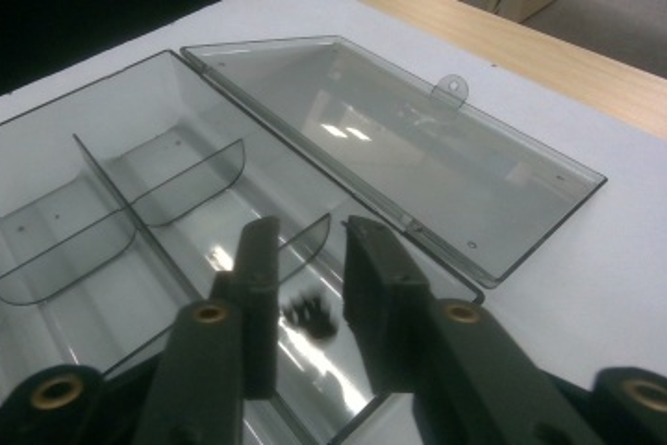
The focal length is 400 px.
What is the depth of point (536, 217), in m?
0.19
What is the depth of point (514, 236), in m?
0.18
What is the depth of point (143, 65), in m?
0.20
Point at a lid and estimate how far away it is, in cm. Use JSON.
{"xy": [478, 190], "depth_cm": 19.7}
